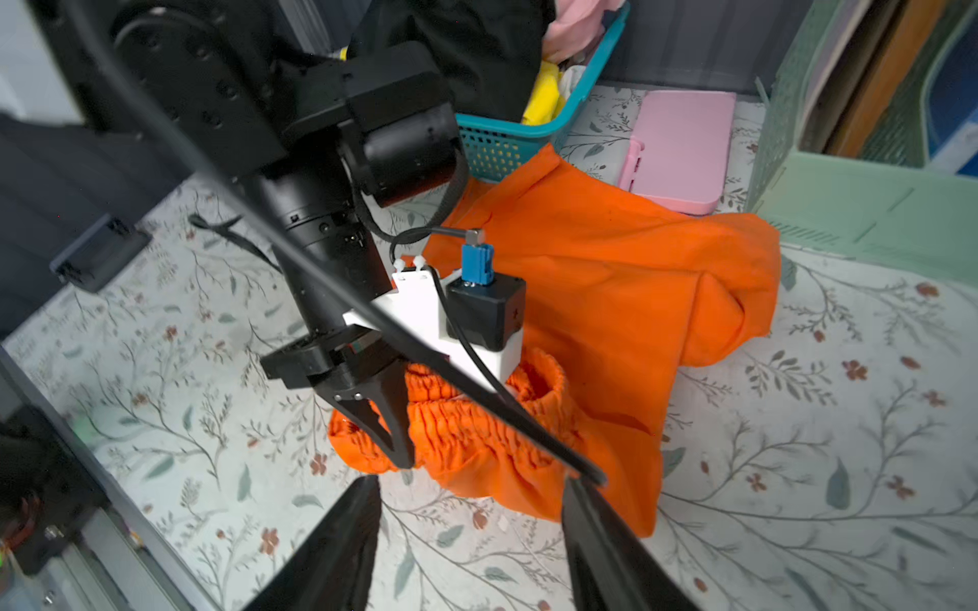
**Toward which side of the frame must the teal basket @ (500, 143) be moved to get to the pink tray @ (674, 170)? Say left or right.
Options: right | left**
right

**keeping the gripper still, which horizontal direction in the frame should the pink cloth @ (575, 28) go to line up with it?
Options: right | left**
left

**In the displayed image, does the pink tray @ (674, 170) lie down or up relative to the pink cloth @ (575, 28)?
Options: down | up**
down

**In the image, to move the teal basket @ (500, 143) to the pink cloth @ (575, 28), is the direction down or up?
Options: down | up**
up

